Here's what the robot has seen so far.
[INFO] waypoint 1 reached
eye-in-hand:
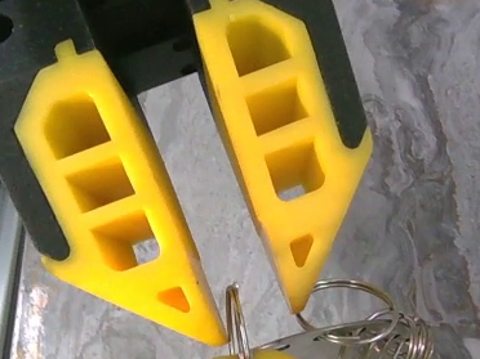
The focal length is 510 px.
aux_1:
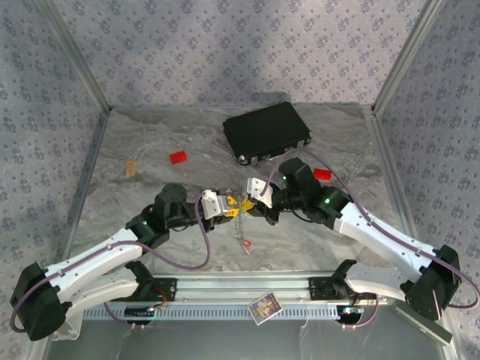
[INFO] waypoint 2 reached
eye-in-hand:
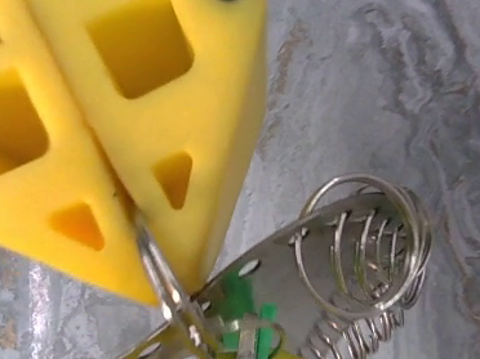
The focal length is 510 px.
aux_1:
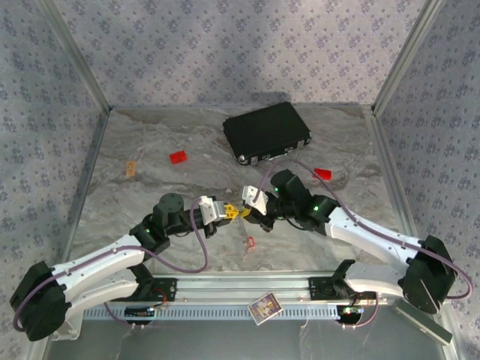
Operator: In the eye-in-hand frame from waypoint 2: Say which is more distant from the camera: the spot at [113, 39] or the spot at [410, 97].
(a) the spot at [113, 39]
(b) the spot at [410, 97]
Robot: (b) the spot at [410, 97]
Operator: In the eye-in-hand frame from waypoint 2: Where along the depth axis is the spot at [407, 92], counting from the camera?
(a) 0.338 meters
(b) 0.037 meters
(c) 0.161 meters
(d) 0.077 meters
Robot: (a) 0.338 meters
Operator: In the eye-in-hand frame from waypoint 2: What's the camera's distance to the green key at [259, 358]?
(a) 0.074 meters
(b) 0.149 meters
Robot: (a) 0.074 meters
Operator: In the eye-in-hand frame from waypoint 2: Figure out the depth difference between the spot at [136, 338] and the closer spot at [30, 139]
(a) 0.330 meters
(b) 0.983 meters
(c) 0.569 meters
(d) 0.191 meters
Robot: (d) 0.191 meters
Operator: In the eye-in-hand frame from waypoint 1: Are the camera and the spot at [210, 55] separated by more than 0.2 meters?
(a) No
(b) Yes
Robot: (a) No
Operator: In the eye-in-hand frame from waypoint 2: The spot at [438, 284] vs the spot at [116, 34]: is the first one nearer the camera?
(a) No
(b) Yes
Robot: (a) No
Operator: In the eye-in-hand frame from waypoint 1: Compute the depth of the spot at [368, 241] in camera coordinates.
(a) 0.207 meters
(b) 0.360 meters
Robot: (b) 0.360 meters
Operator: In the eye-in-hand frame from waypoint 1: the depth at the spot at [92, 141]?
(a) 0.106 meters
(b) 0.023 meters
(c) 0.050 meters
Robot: (a) 0.106 meters
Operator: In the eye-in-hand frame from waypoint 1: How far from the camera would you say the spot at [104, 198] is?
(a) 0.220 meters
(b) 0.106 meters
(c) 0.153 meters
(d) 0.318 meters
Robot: (b) 0.106 meters
